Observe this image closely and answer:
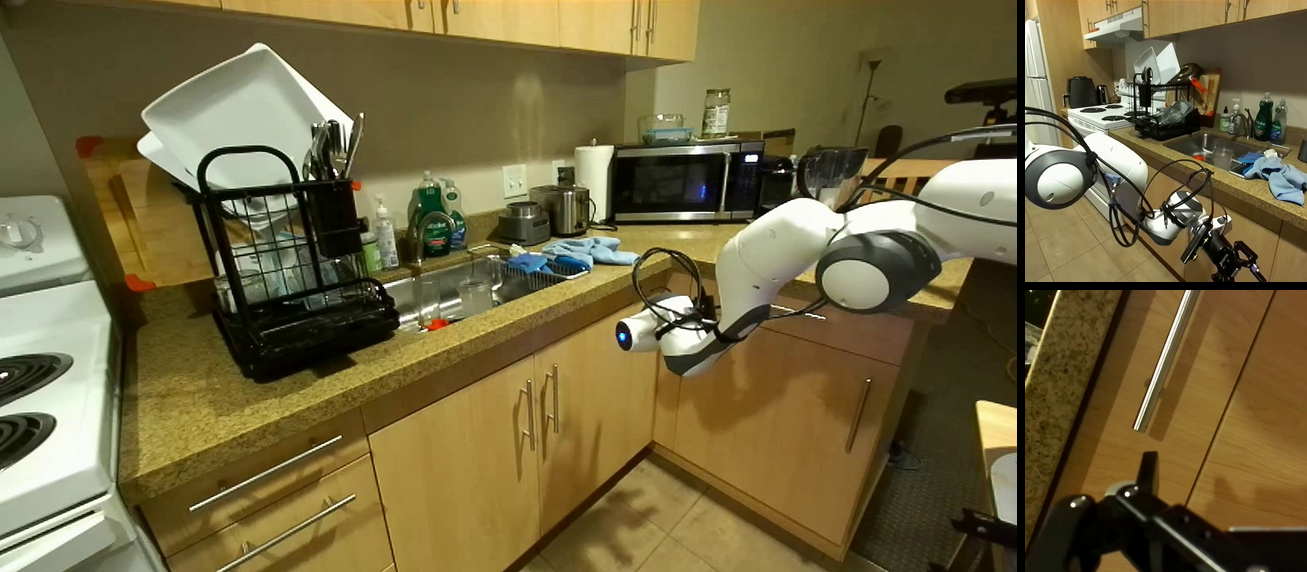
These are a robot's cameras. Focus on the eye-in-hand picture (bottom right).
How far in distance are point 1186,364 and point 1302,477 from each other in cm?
18.1

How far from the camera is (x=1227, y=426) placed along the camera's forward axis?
29.6cm

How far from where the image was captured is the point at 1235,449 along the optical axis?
302 mm

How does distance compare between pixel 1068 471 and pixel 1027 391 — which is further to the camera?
pixel 1068 471

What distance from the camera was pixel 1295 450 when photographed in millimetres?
318

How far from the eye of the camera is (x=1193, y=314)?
0.269 metres

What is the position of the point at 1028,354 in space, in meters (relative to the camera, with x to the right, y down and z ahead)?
(-0.325, -0.181, 0.737)

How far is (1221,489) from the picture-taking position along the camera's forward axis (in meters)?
0.307

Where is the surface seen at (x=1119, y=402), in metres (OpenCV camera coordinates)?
(-0.040, -0.025, 0.270)

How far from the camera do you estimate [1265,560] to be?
2.86 inches

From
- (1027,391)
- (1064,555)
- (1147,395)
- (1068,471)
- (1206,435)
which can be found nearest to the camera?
(1064,555)

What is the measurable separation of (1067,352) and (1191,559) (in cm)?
18.7

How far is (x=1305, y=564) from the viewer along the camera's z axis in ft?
0.264

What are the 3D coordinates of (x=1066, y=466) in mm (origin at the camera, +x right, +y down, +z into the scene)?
(-87, 31, 270)

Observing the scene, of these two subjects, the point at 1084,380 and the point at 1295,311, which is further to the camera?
the point at 1295,311

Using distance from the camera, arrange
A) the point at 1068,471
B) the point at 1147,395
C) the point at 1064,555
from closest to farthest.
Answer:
the point at 1064,555, the point at 1147,395, the point at 1068,471

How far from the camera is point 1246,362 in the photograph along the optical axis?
289mm

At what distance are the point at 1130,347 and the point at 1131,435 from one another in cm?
7.8

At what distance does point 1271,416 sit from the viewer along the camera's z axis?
304 millimetres

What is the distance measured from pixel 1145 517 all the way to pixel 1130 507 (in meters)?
0.011

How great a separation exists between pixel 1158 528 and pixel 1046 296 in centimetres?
467.6

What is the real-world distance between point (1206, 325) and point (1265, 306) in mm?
63
